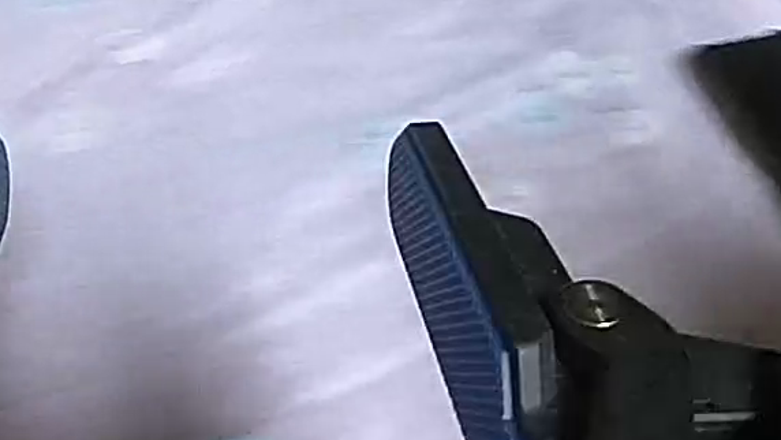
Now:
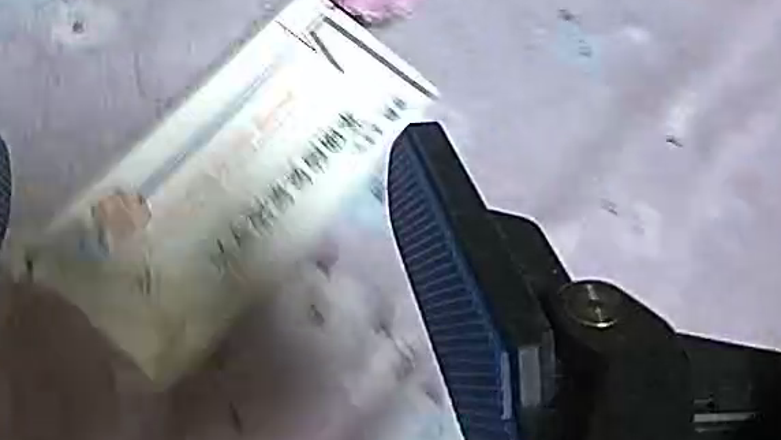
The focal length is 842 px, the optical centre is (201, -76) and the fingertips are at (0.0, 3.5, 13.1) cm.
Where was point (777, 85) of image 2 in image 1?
[264, 26]
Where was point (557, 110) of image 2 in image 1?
[20, 41]
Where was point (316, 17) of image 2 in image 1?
out of view
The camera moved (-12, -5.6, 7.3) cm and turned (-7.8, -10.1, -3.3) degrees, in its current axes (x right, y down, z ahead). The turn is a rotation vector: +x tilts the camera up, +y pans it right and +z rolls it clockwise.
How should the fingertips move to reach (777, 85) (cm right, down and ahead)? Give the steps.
Same point in image 1: (264, 26)
Lens distortion: too large to triangulate
Depth by eye ≈ 23.6 cm
Right of the camera ≈ 19.8 cm
Down from the camera ≈ 5.5 cm
Offset = (right, down, depth) − fingertips = (19.8, 5.5, 23.6) − (0.0, 3.5, 13.1) = (19.8, 2.0, 10.5) cm
Between the fingers? no
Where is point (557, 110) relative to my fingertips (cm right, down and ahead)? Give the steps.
Same point in image 1: (20, 41)
Lens distortion: too large to triangulate
Depth by eye ≈ 23.3 cm
Right of the camera ≈ 10.7 cm
Down from the camera ≈ 5.6 cm
Offset = (right, down, depth) − fingertips = (10.7, 5.6, 23.3) − (0.0, 3.5, 13.1) = (10.7, 2.1, 10.2) cm
Between the fingers? no
